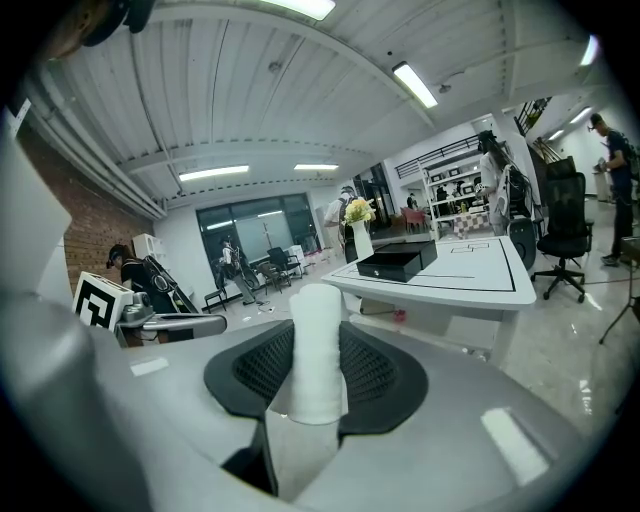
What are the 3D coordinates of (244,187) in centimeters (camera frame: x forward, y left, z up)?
(386.4, 215.5, 182.0)

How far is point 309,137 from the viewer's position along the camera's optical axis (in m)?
2.59

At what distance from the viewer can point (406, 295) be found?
40.1 cm

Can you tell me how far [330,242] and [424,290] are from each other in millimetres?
4608

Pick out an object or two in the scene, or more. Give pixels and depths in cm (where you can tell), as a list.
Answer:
- small white roll (318, 351): 9.3 cm
- box (399, 263)

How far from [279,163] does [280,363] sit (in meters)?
4.00

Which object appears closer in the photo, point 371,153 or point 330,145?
point 330,145

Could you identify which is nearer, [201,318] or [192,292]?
[201,318]

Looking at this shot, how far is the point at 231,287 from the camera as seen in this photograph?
11.814ft

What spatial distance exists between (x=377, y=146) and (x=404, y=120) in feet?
3.81

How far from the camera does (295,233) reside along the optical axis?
15.417 ft

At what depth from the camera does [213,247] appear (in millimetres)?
3571

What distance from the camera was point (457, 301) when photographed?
0.920ft

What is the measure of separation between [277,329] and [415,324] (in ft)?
2.06

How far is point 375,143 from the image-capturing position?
3.31 meters

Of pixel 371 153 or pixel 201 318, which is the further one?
pixel 371 153

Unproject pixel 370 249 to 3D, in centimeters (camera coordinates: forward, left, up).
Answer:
(82.4, -28.4, 1.0)

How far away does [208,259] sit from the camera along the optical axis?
3.44m
